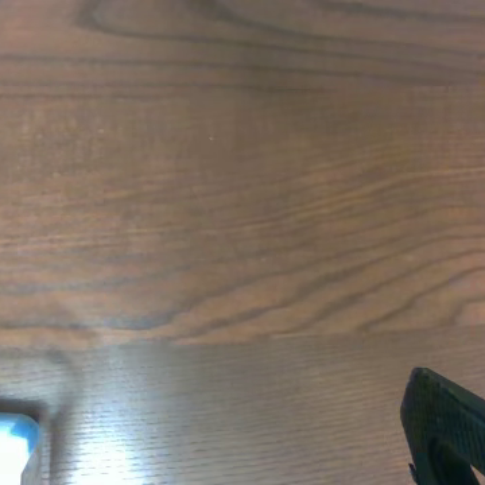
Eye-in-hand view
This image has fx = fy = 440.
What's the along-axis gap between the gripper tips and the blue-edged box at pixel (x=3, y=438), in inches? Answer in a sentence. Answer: It's 5.4 in.
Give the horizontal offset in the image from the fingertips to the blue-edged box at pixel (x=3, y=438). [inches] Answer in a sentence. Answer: It's 4.9 in left.
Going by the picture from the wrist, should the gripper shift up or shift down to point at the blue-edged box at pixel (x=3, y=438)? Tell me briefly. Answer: Down.
